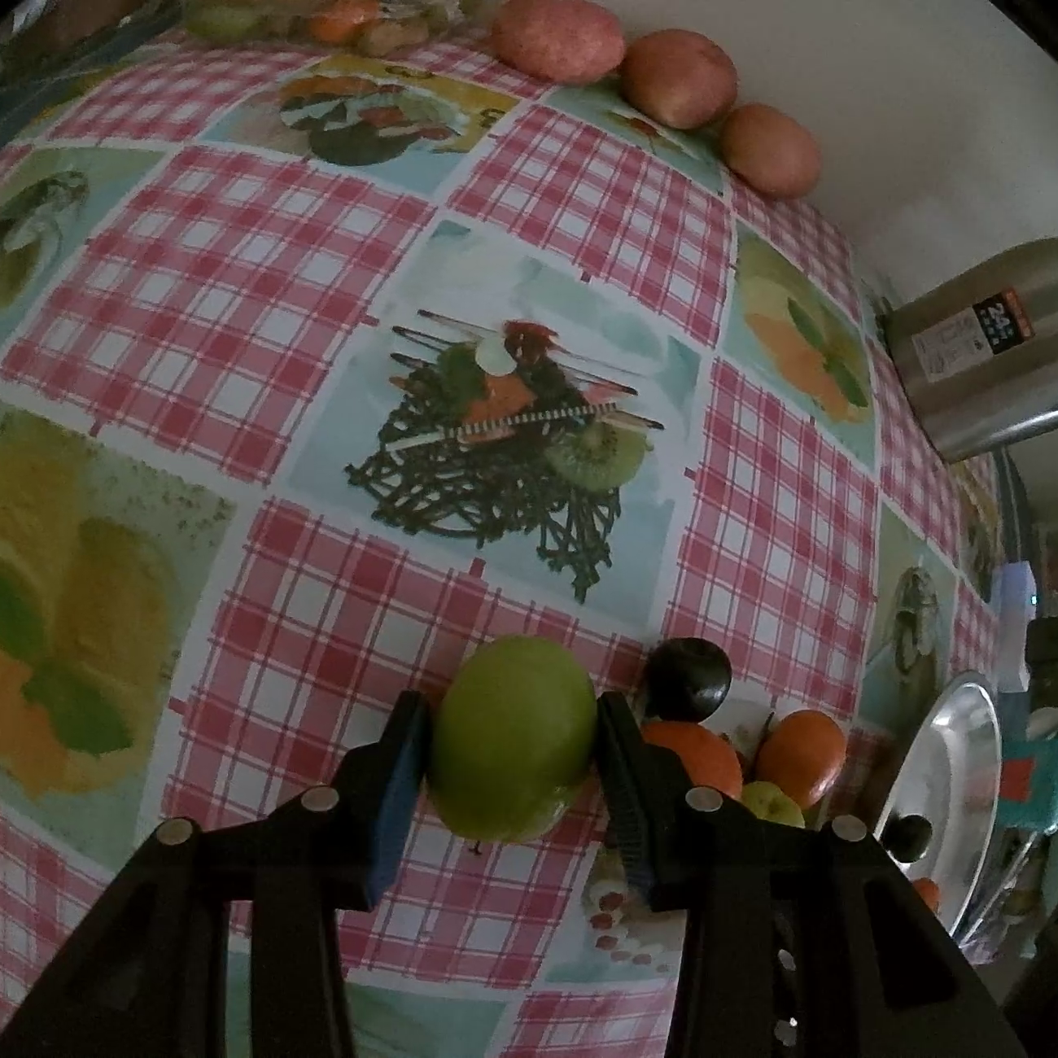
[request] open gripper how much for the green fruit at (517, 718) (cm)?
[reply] 3.4 cm
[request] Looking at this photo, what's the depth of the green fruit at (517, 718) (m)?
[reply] 0.099 m
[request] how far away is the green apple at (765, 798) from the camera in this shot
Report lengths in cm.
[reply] 12.5 cm
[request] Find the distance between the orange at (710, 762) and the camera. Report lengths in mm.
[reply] 116 mm
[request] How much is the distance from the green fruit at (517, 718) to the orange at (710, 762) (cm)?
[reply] 5.7 cm
